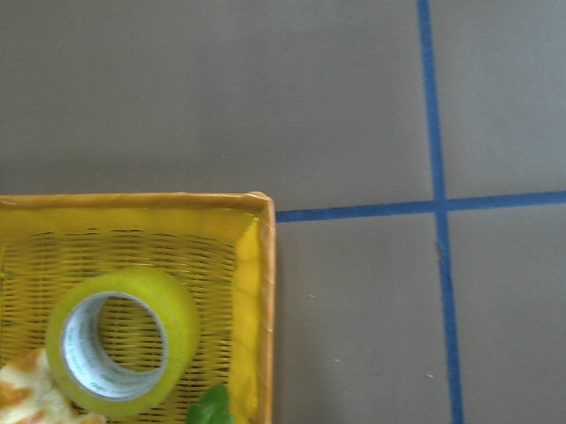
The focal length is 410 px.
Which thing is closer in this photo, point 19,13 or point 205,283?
point 205,283

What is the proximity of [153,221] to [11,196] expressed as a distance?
104 mm

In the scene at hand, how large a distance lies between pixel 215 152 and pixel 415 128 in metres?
0.174

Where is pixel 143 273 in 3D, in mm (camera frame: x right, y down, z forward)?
(-112, 50, 327)

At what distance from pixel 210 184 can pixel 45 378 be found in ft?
0.685

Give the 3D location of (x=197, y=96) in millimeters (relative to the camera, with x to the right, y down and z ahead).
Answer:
(-77, -102, 364)

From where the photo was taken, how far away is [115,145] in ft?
1.213

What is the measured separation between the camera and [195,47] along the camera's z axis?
0.364 metres

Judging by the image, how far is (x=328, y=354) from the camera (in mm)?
349

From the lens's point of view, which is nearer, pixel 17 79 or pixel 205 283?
pixel 205 283

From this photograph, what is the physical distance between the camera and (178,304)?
0.320 meters

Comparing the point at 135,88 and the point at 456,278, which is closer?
the point at 456,278

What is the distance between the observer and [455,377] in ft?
1.119

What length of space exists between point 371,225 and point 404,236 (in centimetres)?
2.9

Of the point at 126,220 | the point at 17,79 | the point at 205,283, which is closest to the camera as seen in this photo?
the point at 126,220

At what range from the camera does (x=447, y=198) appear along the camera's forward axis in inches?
13.55

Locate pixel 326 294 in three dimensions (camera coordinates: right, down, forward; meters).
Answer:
(0.037, 0.072, 0.350)

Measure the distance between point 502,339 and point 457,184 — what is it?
0.440 ft

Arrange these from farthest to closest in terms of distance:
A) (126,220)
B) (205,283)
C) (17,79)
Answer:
(17,79)
(205,283)
(126,220)

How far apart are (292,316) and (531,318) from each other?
19.7cm

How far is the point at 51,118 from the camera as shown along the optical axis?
37.5 centimetres

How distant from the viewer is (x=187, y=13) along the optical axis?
36.5 centimetres

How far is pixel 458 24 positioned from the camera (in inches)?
13.55
